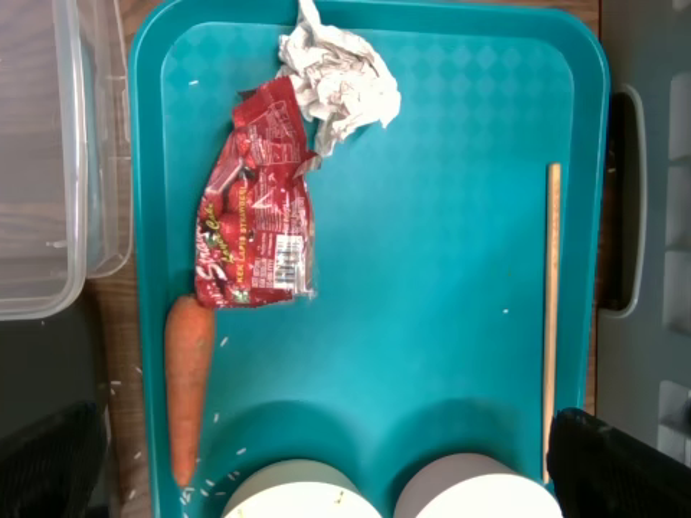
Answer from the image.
Is distance camera to pixel (262, 29) smaller than 22 inches?
[a] No
[b] Yes
[b] Yes
distance from camera to pixel (589, 65)?
[a] 12 inches
[b] 22 inches
[a] 12 inches
What distance separates pixel (664, 216) from the camera?
[a] 12 inches
[b] 1 inch
[c] 3 inches
[d] 6 inches
[a] 12 inches
How far does pixel (664, 216) sit from pixel (589, 65)?
[a] 9 inches
[b] 4 inches
[b] 4 inches
Give me the depth of pixel (670, 330).
[a] 3 inches
[b] 5 inches
[c] 12 inches
[d] 7 inches
[c] 12 inches
Straight-line distance, pixel (267, 79) to pixel (308, 151)?
[a] 1 inch
[b] 2 inches
[b] 2 inches
Tell me the distance from the viewpoint to pixel (308, 151).
[a] 11 inches
[b] 5 inches
[a] 11 inches
Given 14 inches, is pixel (264, 262) nearer the camera than that?
[a] No
[b] Yes
[b] Yes
